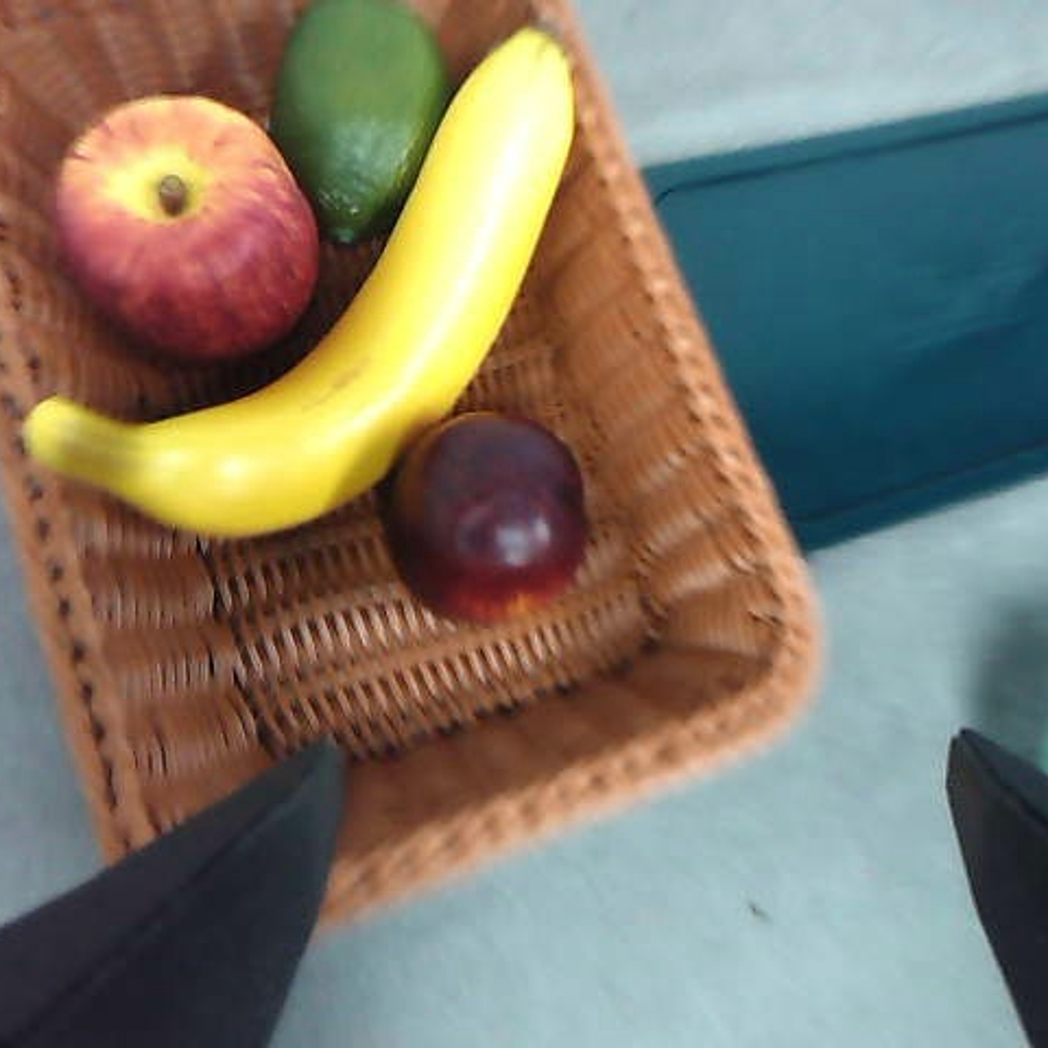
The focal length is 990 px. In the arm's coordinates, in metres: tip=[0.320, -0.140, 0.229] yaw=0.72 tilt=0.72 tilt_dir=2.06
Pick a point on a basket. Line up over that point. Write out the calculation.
Basket: at (677, 634)
Spot straight below the gripper: (545, 822)
Gap right in the picture ≈ 0.046 m
Gap up in the picture ≈ 0.061 m
Picture right, in the arm's axes = (cos(yaw), sin(yaw)) = (cos(0.72), sin(0.72)) = (0.752, 0.659)
Picture up, in the arm's axes = (-sin(yaw), cos(yaw)) = (-0.659, 0.752)
Move = gap right · picture right + gap up · picture up = 0.046 · (0.752, 0.659) + 0.061 · (-0.659, 0.752) = (-0.006, 0.076) m
Goal = tip + move = (0.320, -0.140) + (-0.006, 0.076) = (0.314, -0.064) m
Distance to move = √((-0.006)² + 0.076²) = 0.076 m
Lined up already (within 0.02 m)? 0.076 ≥ 0.02, so no
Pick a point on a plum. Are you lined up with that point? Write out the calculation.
Plum: at (487, 518)
Spot straight below the gripper: (545, 822)
Gap right in the picture ≈ -0.019 m
Gap up in the picture ≈ 0.080 m
Picture right, in the arm's axes = (cos(yaw), sin(yaw)) = (cos(0.72), sin(0.72)) = (0.752, 0.659)
Picture up, in the arm's axes = (-sin(yaw), cos(yaw)) = (-0.659, 0.752)
Move = gap right · picture right + gap up · picture up = -0.019 · (0.752, 0.659) + 0.080 · (-0.659, 0.752) = (-0.067, 0.048) m
Goal = tip + move = (0.320, -0.140) + (-0.067, 0.048) = (0.253, -0.092) m
Distance to move = √((-0.067)² + 0.048²) = 0.082 m
Lined up (within 0.02 m)? 0.082 ≥ 0.02, so no
